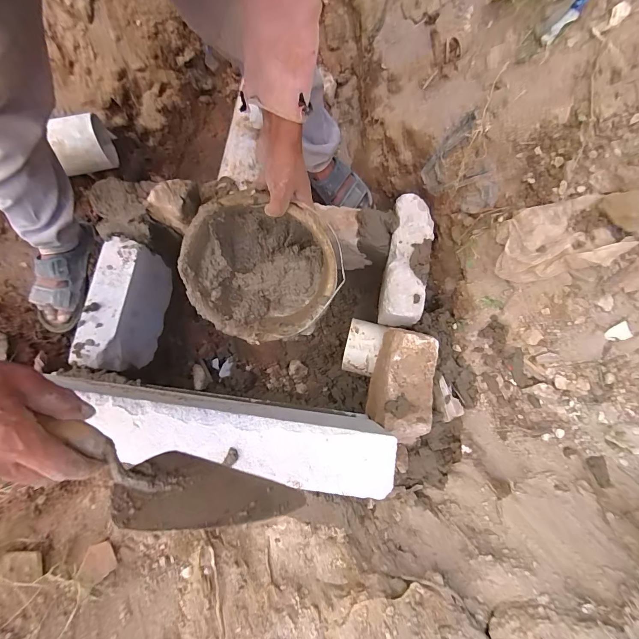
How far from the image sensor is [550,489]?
514mm

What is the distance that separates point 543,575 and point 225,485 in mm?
436

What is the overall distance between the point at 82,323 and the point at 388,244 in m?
0.621

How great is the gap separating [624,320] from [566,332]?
0.262 ft

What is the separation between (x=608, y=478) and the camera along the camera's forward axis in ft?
1.685

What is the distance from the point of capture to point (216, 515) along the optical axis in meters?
0.280

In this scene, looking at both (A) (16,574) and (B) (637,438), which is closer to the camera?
(A) (16,574)

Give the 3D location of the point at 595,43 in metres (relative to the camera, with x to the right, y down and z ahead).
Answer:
(0.413, -0.414, 0.515)

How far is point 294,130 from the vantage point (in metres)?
0.397

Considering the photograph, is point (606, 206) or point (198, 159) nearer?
point (606, 206)

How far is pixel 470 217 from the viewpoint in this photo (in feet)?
2.178

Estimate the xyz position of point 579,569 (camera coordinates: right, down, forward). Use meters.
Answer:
(0.331, 0.319, 0.437)

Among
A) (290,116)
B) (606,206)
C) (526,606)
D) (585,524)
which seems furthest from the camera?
(606,206)

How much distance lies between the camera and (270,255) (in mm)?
628

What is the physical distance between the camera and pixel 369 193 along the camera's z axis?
2.899 ft

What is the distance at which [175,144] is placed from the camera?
0.892 metres

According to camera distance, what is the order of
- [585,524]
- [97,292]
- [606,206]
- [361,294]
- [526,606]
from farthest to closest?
[361,294] → [97,292] → [606,206] → [585,524] → [526,606]

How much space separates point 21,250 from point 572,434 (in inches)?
48.73

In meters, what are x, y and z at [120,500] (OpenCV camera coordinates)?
(-0.164, 0.149, 0.283)

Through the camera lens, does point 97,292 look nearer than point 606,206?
No

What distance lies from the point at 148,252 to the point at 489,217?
0.691m

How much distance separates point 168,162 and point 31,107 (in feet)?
1.310

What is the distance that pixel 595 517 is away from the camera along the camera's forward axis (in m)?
0.477
